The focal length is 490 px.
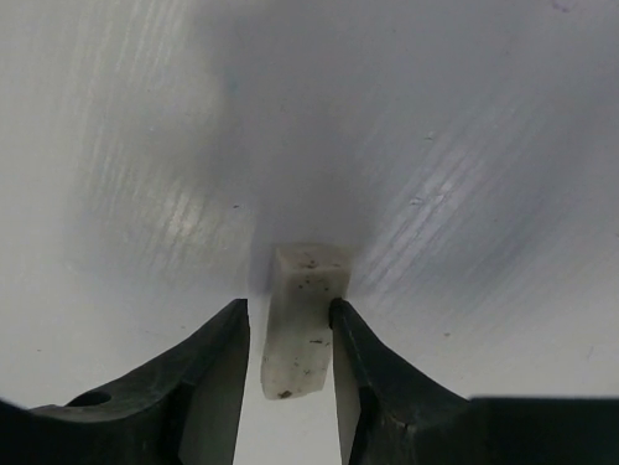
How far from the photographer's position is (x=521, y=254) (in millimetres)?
143

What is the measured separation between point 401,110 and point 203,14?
53 millimetres

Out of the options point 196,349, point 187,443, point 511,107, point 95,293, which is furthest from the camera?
point 95,293

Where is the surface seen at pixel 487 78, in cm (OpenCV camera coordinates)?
(4.3, -3.7, 11.9)

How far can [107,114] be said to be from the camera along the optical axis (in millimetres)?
127

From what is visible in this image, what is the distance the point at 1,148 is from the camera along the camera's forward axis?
0.435ft

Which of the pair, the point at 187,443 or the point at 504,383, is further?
the point at 504,383

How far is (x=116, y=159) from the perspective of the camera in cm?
13.3

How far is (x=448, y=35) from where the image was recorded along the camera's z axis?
0.12 m

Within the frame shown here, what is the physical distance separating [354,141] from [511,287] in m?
0.07

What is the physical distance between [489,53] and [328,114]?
0.134 ft

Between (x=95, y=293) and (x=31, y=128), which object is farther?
(x=95, y=293)

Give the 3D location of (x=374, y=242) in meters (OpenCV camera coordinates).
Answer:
(0.019, 0.003, 0.143)

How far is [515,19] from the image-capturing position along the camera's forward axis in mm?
113

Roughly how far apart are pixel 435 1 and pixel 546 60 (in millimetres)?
31

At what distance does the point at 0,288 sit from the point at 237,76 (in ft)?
0.35

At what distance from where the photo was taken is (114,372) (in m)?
0.17

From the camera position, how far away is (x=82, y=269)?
15.2cm

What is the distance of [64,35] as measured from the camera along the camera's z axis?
0.387 ft

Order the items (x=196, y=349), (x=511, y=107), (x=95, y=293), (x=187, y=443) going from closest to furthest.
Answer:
(x=187, y=443) < (x=196, y=349) < (x=511, y=107) < (x=95, y=293)

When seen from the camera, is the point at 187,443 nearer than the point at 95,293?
Yes

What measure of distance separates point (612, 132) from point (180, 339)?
0.14m

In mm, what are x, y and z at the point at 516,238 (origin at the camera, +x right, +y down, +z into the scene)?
(60, 2, 141)
